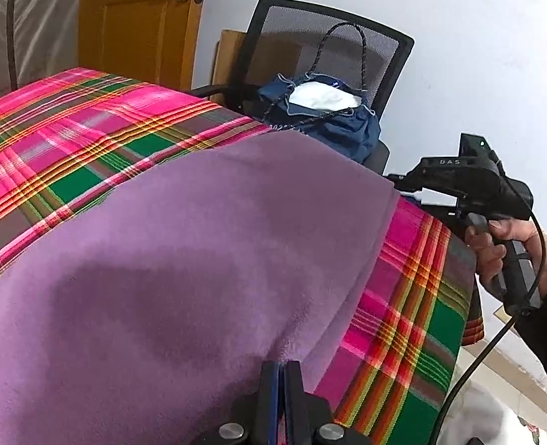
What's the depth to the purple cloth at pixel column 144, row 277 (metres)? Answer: Approximately 0.138m
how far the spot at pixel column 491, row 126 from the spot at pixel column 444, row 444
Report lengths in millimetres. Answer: Approximately 776mm
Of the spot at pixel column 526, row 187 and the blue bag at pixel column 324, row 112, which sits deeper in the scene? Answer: The blue bag at pixel column 324, row 112
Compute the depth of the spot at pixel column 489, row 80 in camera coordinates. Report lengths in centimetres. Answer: Approximately 60.7cm
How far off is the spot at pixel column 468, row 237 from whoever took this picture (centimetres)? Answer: Approximately 26.1cm
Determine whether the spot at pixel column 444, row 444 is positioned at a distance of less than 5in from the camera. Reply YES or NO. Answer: NO
